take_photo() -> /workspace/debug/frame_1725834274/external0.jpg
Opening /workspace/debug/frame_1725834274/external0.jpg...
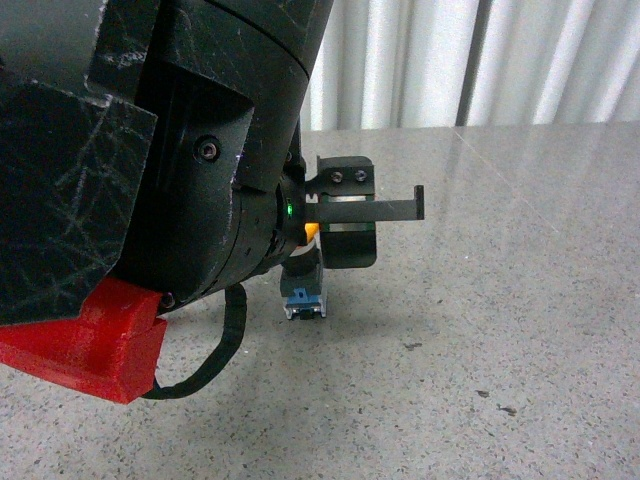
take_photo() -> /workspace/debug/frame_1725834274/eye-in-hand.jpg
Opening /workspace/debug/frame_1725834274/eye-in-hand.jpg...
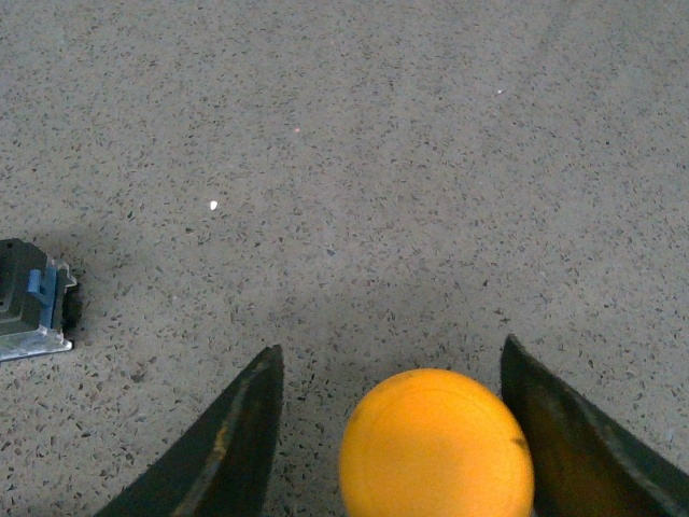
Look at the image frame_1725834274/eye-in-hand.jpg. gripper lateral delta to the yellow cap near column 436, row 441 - Right: 0.3 inches
